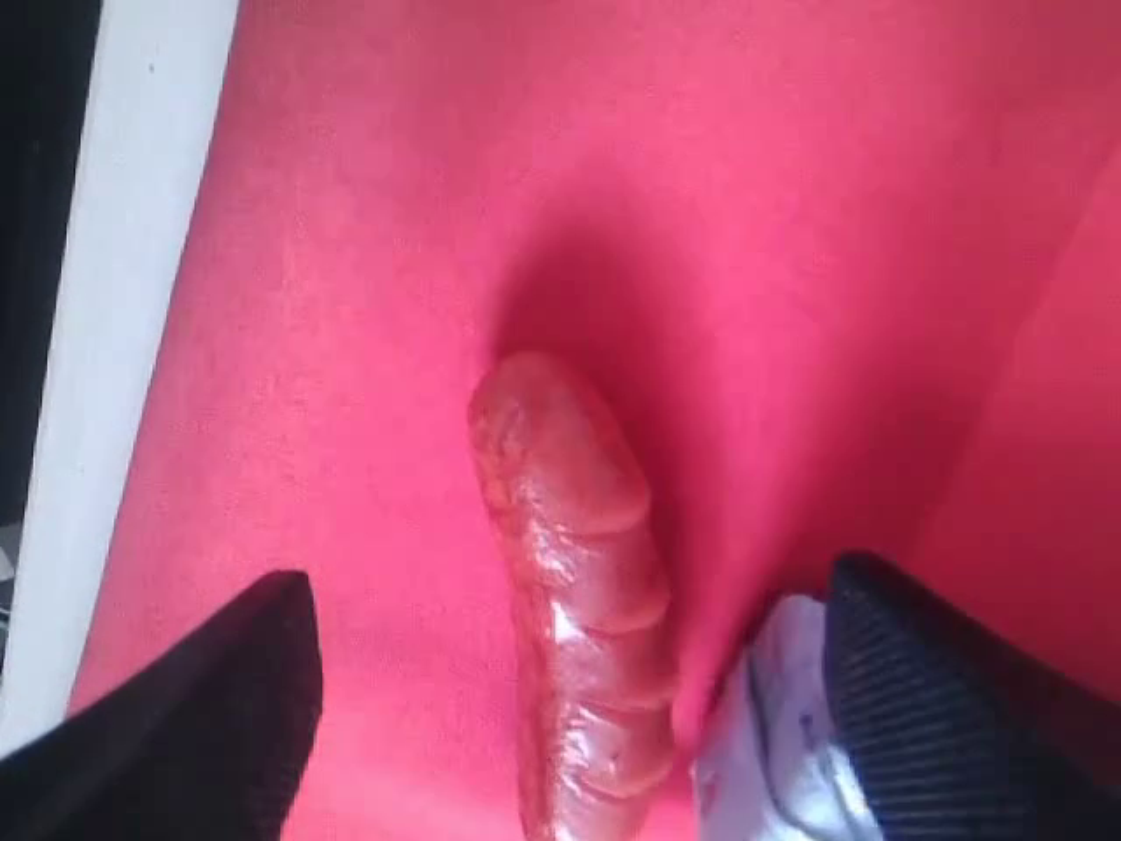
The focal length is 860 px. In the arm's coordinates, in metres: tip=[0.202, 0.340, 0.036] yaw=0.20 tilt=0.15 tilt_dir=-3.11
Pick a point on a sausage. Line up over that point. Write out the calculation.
Sausage: at (570, 596)
Going straight down, the gripper lands at: (582, 564)
Offset right in the picture: about -0.001 m
Offset up in the picture: about -0.006 m
Picture right, in the arm's axes = (cos(yaw), sin(yaw)) = (cos(0.20), sin(0.20)) = (0.980, 0.199)
Picture up, in the arm's axes = (-sin(yaw), cos(yaw)) = (-0.199, 0.980)
Move = offset right * picture right + offset up * picture up = -0.001 * (0.980, 0.199) + (-0.006) * (-0.199, 0.980) = (0.000, -0.006) m
New position = tip + move = (0.202, 0.340) + (0.000, -0.006) = (0.202, 0.334) m
Length of the move = sqrt(0.000^2 + (-0.006)^2) = 0.006 m
Lined up to begin with (within 0.02 m)? 0.006 < 0.02, so yes
